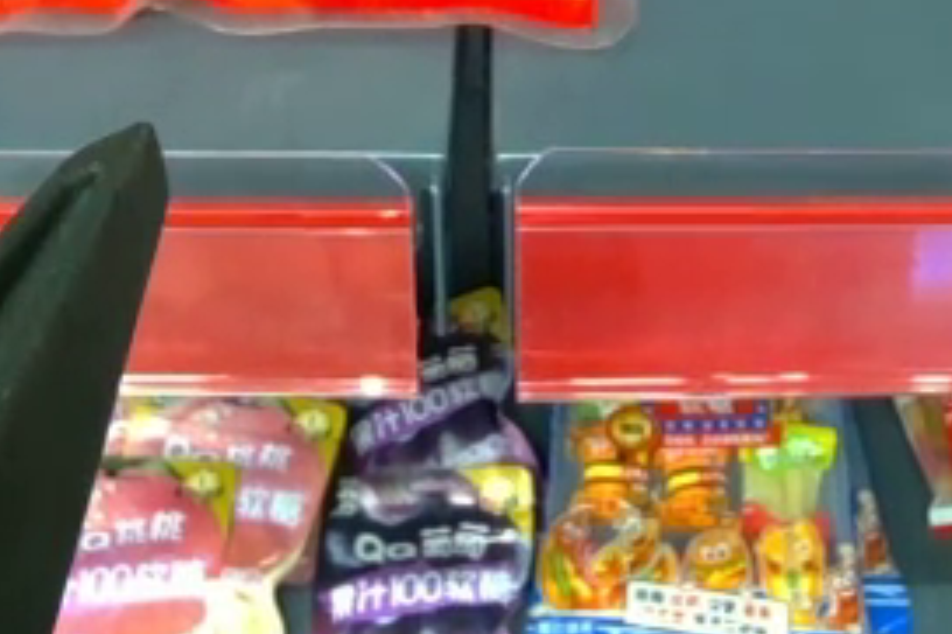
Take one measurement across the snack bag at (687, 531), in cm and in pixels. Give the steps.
Actual span ≈ 15.7 cm
Opposite edges: (548, 514), (860, 553)
Span in pixels = sqrt((860 - 548)^2 + (553 - 514)^2) = 314 px
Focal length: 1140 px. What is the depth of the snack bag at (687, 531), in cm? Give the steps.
Distance = focal length * actual span / span in pixels = 1140 * 15.7 / 314 = 57.0 cm
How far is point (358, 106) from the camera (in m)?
0.233
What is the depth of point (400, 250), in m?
0.219
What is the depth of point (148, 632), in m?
0.544
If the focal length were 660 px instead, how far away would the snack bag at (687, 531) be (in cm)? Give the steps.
Distance = focal length * actual span / span in pixels = 660 * 15.7 / 314 = 33.0 cm
